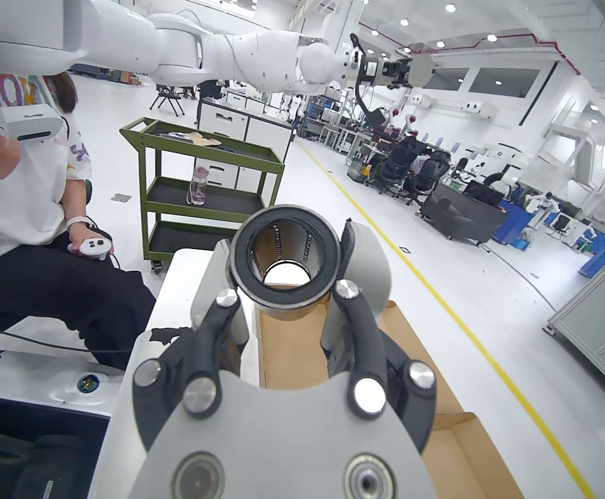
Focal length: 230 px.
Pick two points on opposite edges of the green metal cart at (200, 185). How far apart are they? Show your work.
Actual span: about 69.2 cm
Opposite edges: (140, 197), (283, 170)
Apparent span = sqrt((283 - 140)^2 + (197 - 170)^2) = 146 px
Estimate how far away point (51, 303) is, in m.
0.459
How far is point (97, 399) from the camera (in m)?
0.497
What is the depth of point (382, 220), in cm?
289.2
